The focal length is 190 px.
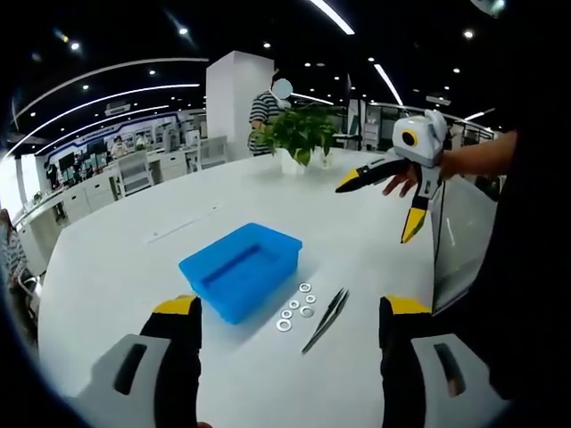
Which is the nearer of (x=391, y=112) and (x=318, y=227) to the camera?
(x=318, y=227)

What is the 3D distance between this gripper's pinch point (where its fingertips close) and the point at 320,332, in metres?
0.134

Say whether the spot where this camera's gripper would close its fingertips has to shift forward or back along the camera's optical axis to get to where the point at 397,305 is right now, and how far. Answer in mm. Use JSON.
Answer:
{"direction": "back", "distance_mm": 30}

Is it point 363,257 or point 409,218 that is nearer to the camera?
point 409,218

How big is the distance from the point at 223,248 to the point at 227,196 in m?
0.359

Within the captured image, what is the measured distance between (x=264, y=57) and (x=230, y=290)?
4.154m

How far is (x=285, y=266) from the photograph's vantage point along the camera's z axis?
27.6cm

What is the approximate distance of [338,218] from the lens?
0.480m

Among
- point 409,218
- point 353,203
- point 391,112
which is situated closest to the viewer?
point 409,218

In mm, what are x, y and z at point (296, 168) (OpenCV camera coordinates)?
(34, -214, 844)

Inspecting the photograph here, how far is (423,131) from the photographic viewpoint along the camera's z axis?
188 millimetres

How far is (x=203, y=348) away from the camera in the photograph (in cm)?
17.6

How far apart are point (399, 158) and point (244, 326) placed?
34.1 cm

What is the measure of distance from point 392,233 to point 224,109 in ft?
11.462

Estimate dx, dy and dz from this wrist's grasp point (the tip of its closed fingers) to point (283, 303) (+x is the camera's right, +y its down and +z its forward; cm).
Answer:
(-1.2, 7.0, 13.6)

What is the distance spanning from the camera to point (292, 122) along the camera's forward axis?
2.441ft

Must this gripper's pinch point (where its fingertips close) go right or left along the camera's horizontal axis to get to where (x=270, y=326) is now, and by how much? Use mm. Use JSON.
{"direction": "left", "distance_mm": 28}

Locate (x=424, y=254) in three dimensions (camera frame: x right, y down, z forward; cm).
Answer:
(29.3, 8.6, 32.6)

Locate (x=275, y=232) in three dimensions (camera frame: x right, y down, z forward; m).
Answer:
(-0.025, 0.031, 0.331)

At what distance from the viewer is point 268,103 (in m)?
1.477

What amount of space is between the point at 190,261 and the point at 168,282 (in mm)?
79

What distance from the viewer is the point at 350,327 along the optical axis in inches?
8.18

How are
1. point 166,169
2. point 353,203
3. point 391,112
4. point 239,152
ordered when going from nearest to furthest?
point 353,203, point 166,169, point 239,152, point 391,112

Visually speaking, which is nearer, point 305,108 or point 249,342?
point 249,342

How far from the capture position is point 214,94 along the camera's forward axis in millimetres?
2943

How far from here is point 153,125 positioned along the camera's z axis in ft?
13.068

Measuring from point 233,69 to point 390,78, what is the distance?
372.7cm
